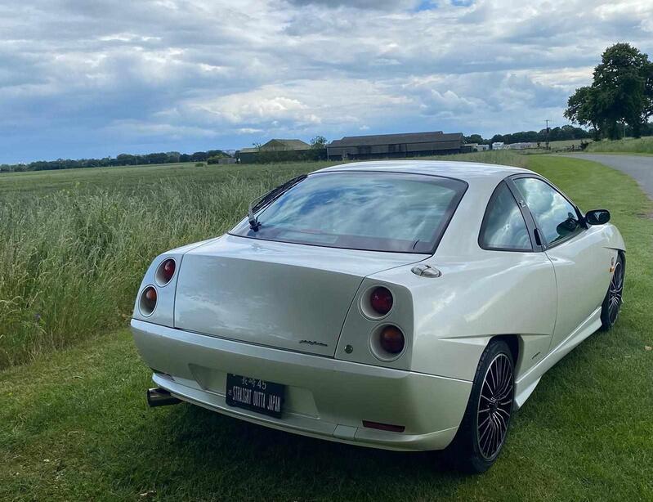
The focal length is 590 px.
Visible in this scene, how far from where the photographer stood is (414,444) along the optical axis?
2.66 meters

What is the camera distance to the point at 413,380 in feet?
8.25

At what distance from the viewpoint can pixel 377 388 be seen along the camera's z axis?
2531mm

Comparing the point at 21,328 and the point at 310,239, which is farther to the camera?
the point at 21,328

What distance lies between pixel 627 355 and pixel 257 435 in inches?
119

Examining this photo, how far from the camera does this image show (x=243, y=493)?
292cm

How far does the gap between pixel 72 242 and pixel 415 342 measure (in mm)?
5461

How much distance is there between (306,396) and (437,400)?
0.59 m

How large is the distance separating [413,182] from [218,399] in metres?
1.71

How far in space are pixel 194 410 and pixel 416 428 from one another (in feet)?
5.75

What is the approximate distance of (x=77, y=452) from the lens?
3346 millimetres

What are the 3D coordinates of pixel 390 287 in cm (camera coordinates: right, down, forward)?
(28, 16, 260)

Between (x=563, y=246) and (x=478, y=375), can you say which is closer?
(x=478, y=375)

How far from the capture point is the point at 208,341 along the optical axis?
2.88m

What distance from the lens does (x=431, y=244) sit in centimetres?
306

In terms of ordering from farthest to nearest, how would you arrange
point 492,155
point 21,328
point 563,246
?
point 492,155 > point 21,328 > point 563,246

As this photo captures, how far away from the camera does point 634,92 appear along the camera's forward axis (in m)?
78.9

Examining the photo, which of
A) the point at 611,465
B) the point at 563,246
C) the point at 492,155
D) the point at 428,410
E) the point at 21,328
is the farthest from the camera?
the point at 492,155

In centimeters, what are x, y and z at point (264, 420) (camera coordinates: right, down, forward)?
(-30, 81, 283)

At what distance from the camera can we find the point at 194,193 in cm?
1242

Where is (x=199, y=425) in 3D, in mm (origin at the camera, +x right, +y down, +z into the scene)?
(-774, 1066, 3631)

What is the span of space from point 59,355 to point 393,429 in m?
3.44
